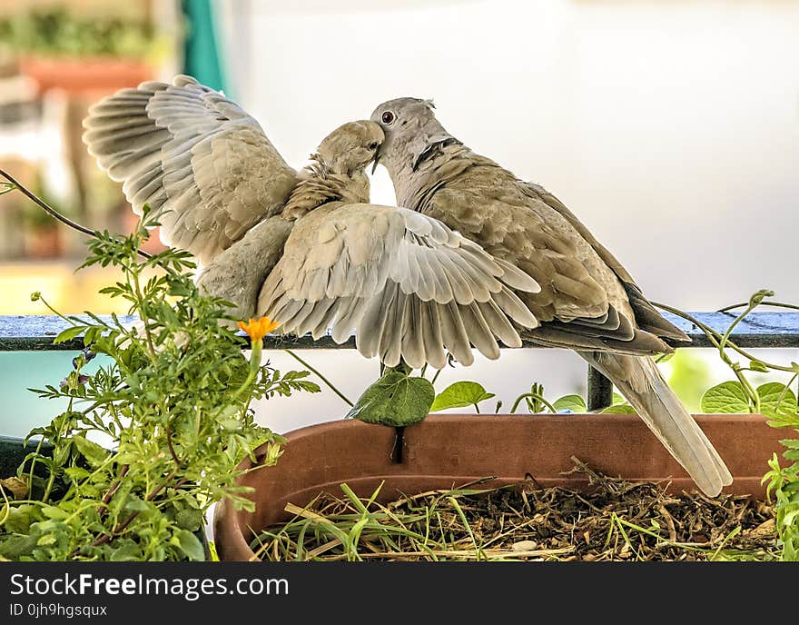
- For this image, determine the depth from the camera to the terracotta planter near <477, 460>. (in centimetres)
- 84.6 cm
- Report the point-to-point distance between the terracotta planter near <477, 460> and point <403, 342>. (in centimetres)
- 14.6 cm
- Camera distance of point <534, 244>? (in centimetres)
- 83.2 cm
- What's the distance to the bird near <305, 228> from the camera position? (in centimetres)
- 79.9 cm
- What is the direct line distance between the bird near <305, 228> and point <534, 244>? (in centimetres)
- 14.0 cm
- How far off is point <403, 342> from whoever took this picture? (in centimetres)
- 72.9 cm
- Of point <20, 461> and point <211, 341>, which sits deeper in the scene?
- point <20, 461>
